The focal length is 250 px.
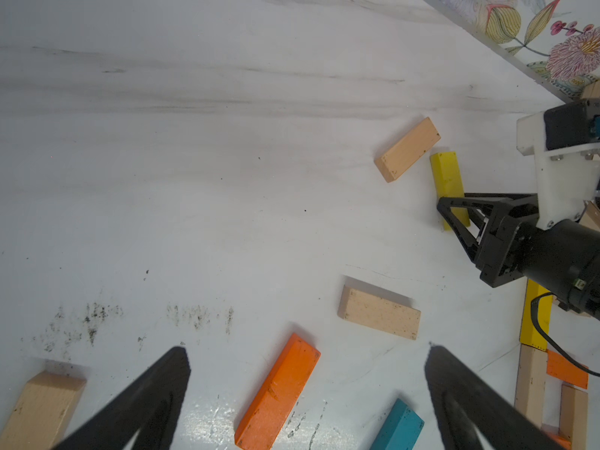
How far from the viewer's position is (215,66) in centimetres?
23.8

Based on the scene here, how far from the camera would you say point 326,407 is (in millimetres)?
242

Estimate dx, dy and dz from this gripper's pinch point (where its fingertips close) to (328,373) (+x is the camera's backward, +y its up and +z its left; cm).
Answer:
(-14.9, -8.5, -2.5)

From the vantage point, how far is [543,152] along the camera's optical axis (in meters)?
0.193

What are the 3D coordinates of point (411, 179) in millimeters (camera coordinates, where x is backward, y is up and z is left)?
(-294, 51, -133)

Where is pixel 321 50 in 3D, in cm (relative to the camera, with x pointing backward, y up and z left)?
(-27.3, 17.9, -2.4)

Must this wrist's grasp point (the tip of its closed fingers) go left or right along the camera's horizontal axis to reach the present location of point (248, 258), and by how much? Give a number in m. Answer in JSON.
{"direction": "left", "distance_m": 0.050}

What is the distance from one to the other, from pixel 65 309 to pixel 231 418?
151 mm

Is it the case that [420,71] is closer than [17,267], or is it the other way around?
[17,267]

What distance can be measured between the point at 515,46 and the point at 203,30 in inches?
18.88

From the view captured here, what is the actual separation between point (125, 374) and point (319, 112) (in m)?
0.275

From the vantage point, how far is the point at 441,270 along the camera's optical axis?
0.967 feet

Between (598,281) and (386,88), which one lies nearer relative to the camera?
(598,281)

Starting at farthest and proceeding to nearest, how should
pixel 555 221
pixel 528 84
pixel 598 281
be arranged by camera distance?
1. pixel 528 84
2. pixel 555 221
3. pixel 598 281

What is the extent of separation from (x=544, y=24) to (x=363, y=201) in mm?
400

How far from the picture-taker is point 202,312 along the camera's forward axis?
0.218 metres

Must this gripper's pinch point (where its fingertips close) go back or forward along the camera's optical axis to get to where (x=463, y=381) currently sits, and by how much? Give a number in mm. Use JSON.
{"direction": "back", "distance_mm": 21}

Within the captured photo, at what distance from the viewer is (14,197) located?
0.188 m

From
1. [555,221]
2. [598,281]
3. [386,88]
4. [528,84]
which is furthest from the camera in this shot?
[528,84]

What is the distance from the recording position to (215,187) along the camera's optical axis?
0.229 metres

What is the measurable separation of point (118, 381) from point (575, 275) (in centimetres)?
34.6

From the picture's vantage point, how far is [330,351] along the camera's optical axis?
24.8 centimetres

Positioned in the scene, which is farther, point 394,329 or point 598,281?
point 394,329

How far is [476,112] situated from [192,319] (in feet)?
1.364

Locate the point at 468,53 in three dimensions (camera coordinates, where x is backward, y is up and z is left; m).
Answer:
(-0.342, 0.227, -0.239)

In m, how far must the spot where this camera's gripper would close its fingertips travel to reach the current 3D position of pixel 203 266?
0.152

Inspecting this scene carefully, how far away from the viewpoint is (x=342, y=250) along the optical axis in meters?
0.260
